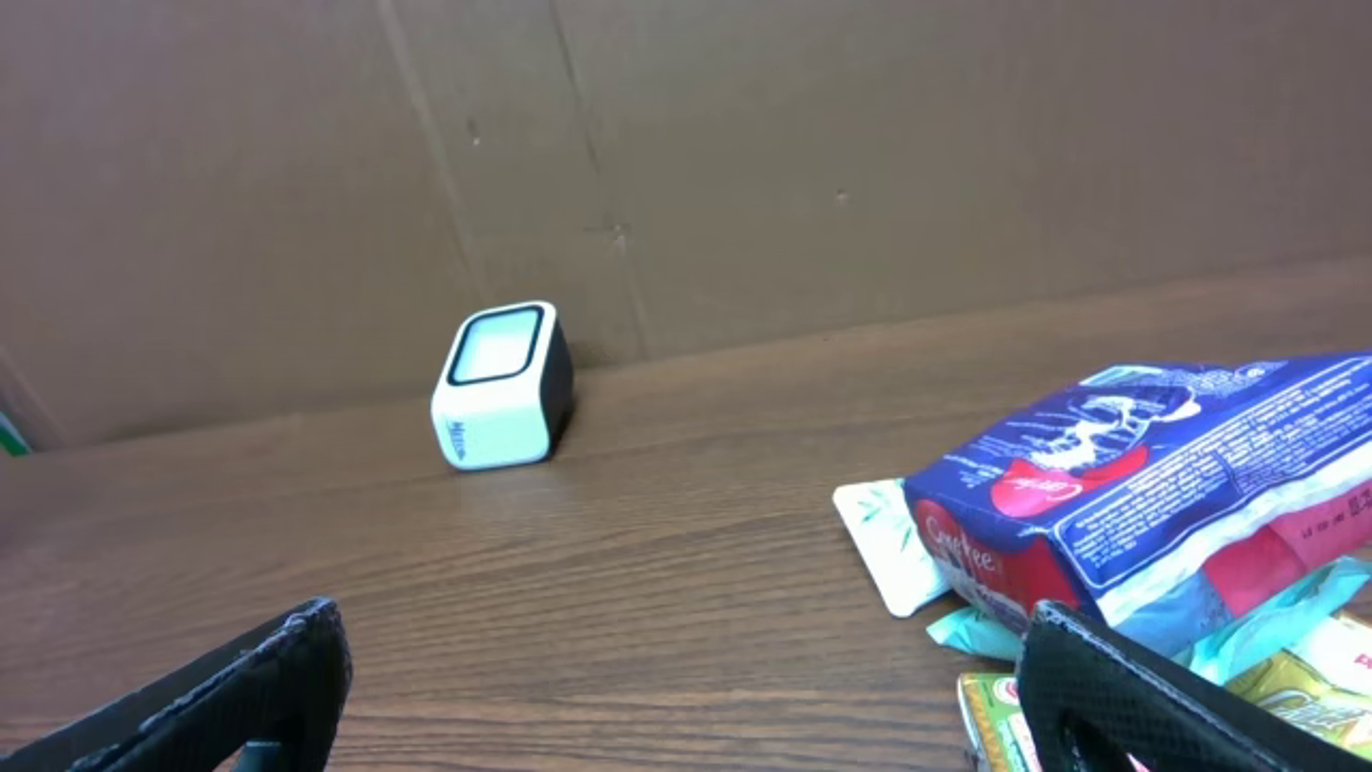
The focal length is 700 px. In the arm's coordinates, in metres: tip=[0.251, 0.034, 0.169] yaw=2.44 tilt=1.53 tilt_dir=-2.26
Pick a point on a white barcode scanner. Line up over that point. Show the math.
White barcode scanner: at (502, 395)
Spot straight below the gripper: below the image
Error right in the image ≈ -0.169 m
Error up in the image ≈ 0.385 m
Image right, in the arm's axes = (cos(yaw), sin(yaw)) = (cos(2.44), sin(2.44)) = (-0.764, 0.645)
Image up, in the arm's axes = (-sin(yaw), cos(yaw)) = (-0.645, -0.764)
Move = error right × image right + error up × image up = -0.169 × (-0.764, 0.645) + 0.385 × (-0.645, -0.764) = (-0.119, -0.403) m
Target = tip + move = (0.251, 0.034) + (-0.119, -0.403) = (0.132, -0.369) m
Length of the move = √((-0.119)² + (-0.403)²) = 0.420 m
Lined up already (within 0.02 m)? 0.420 ≥ 0.02, so no
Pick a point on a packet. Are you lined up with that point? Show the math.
Packet: at (1154, 496)
Spot straight below the gripper: below the image
Error right in the image ≈ 0.122 m
Error up in the image ≈ 0.094 m
Image right, in the arm's axes = (cos(yaw), sin(yaw)) = (cos(2.44), sin(2.44)) = (-0.764, 0.645)
Image up, in the arm's axes = (-sin(yaw), cos(yaw)) = (-0.645, -0.764)
Move = error right × image right + error up × image up = 0.122 × (-0.764, 0.645) + 0.094 × (-0.645, -0.764) = (-0.154, 0.007) m
Target = tip + move = (0.251, 0.034) + (-0.154, 0.007) = (0.097, 0.041) m
Length of the move = √((-0.154)² + 0.007²) = 0.154 m
Lined up (within 0.02 m)? 0.154 ≥ 0.02, so no
